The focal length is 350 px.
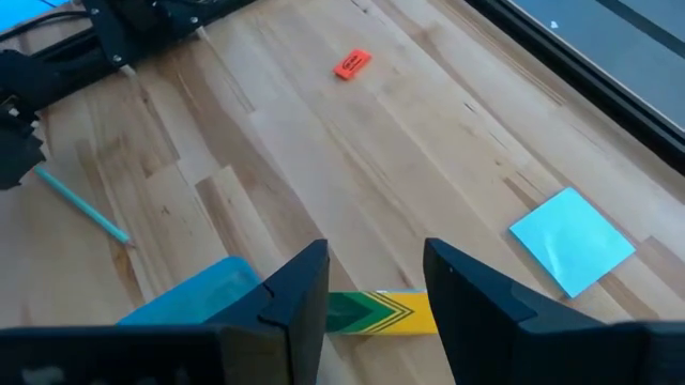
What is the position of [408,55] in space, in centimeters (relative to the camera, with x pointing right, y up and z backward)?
(7.3, 17.1, -42.6)

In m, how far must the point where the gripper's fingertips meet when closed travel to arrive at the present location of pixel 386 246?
0.226

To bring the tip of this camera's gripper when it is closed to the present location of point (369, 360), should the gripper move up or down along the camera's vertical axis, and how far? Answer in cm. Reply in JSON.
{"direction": "down", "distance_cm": 12.3}

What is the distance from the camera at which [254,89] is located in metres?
0.426

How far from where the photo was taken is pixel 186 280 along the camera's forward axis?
303 millimetres

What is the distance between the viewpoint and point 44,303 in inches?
13.26

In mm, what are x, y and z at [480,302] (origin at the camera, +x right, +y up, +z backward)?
(26, -22, -70)

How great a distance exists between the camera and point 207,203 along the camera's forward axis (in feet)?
1.205

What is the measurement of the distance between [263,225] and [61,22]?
1.532 ft

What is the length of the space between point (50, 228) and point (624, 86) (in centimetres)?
63.2

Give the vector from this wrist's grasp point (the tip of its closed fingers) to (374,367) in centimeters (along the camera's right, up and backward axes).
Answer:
(1.0, -12.7, -18.1)

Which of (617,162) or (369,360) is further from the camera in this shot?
(617,162)

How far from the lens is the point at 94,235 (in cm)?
36.3

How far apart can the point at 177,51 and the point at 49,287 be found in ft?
1.043

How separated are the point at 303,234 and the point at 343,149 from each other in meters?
0.104

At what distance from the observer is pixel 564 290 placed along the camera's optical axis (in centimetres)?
29.7

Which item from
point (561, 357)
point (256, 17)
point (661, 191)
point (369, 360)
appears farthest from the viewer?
point (256, 17)

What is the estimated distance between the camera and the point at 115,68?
45.5cm

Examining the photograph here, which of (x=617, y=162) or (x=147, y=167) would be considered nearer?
(x=617, y=162)

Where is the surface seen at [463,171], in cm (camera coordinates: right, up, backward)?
(11.8, 2.3, -35.6)

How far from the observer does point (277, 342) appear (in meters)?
0.053

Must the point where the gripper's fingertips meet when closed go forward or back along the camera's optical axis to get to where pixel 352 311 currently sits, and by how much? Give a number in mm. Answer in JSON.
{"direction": "forward", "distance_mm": 131}

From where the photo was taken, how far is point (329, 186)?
14.27 inches

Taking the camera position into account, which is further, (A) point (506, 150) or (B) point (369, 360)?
(A) point (506, 150)

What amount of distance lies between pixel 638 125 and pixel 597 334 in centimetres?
41.6

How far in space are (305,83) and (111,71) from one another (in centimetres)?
26.6

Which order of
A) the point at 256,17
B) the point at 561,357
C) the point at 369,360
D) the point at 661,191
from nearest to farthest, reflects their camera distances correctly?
1. the point at 561,357
2. the point at 369,360
3. the point at 661,191
4. the point at 256,17
